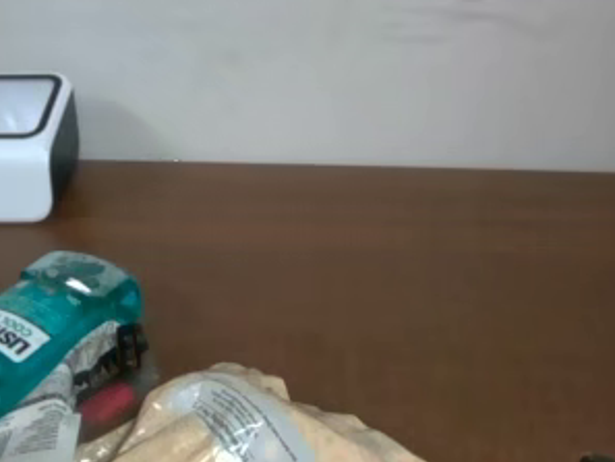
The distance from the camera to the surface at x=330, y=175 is 61.0 centimetres.
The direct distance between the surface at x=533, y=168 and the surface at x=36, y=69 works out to 45.9 centimetres.
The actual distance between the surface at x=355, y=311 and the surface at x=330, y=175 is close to 20.7 centimetres.
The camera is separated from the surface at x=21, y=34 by 57.7 centimetres.
